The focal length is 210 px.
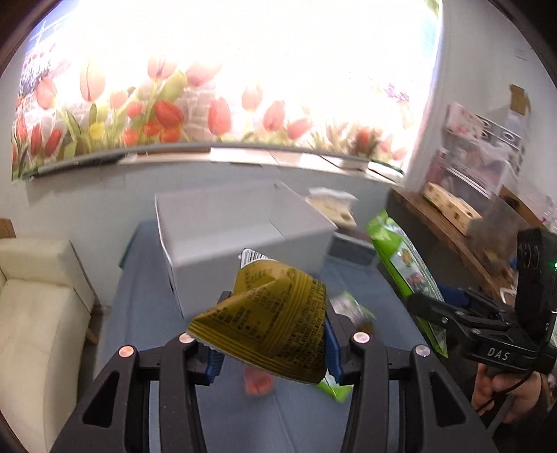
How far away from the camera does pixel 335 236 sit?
46.2cm

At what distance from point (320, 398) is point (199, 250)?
1.185 feet

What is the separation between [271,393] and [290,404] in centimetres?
3.1

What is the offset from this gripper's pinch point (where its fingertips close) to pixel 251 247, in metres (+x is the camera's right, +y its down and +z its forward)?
(-0.032, -0.027, 0.163)

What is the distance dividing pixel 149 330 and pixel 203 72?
21.50 inches

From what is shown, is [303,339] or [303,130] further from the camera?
[303,130]

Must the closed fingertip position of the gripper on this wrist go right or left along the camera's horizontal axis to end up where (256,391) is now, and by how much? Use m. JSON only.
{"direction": "left", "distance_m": 0.024}

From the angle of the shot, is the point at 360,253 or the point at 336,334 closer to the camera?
the point at 336,334

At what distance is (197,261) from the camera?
253 millimetres

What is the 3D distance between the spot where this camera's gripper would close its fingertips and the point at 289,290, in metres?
0.050

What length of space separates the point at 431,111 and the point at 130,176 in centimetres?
108.4

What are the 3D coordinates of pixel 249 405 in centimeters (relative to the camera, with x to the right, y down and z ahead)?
(-3.3, 21.5, 21.9)

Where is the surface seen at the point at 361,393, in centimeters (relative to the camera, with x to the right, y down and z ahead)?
(2.5, 4.4, 4.7)

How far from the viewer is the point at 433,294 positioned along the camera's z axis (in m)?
0.152

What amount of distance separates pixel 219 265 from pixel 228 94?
0.420 m

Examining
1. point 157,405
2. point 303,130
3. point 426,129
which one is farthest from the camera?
point 426,129

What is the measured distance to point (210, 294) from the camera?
0.997ft

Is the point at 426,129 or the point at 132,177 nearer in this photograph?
the point at 132,177

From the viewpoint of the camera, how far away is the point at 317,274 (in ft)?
1.470

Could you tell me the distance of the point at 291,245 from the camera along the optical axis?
13.27 inches

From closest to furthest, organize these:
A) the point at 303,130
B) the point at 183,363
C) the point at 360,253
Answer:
the point at 183,363 → the point at 360,253 → the point at 303,130

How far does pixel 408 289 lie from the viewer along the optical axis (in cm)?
15.1

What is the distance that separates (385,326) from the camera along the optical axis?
356mm

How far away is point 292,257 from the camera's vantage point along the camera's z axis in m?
0.360

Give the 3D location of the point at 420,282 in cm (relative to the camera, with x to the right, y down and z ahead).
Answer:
(12.2, 3.5, 14.7)

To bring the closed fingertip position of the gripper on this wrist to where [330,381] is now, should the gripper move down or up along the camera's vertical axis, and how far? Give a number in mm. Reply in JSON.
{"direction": "down", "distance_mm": 160}

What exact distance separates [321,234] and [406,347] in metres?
0.281
